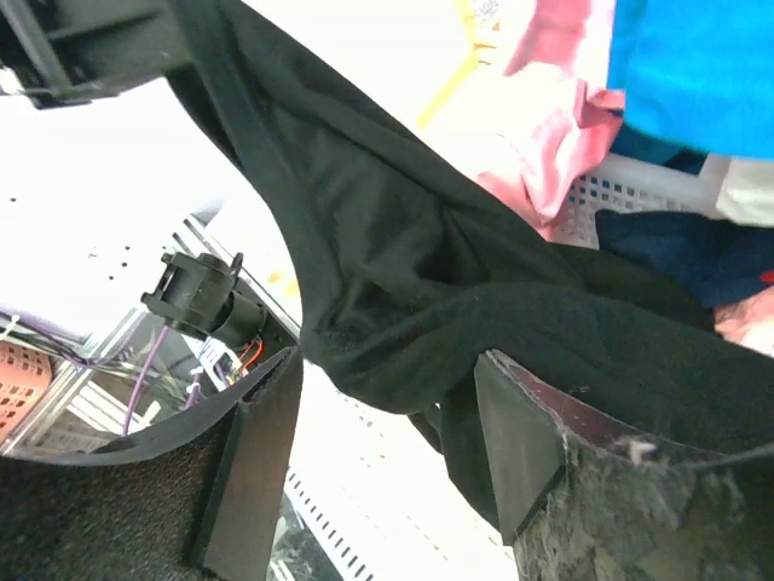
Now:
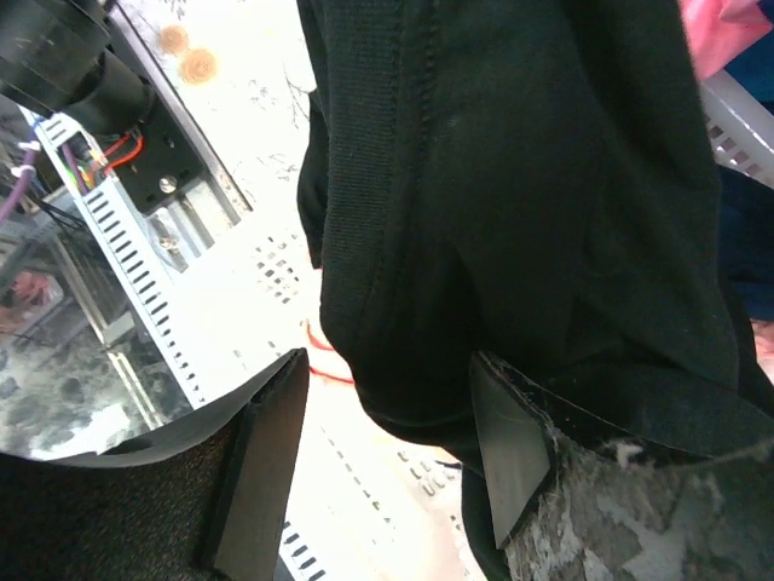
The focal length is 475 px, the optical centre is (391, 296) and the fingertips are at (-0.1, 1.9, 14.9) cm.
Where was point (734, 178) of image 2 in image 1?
[661, 215]
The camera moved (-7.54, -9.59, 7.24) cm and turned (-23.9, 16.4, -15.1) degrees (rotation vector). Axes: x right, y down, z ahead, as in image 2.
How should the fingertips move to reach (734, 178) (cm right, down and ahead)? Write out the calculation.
Match in image 1: (661, 215)
Lens distortion: small
With the camera's turn undone = (661, 215) rotated by (23.9, -16.4, 15.1) degrees = (563, 71)
Shift in x = 563 - 734 = -171 px
Pixels from centre = 563 - 391 = 172 px
Depth = (focal length * move right - pixels from centre * move ahead) / shift = (475 * (-7.54) - 172 * 7.24) / (-171) = (-3581.5 - 1245.28) / (-171) = -4826.78 / (-171) = 28.2 cm
Right of the camera ~ 20.7 cm
Down from the camera ~ -7.1 cm
From the fingertips = (right, down, depth) - fingertips = (20.7, -7.1, 28.2) - (-0.1, 1.9, 14.9) = (20.8, -9.0, 13.3) cm
Between the fingers? no
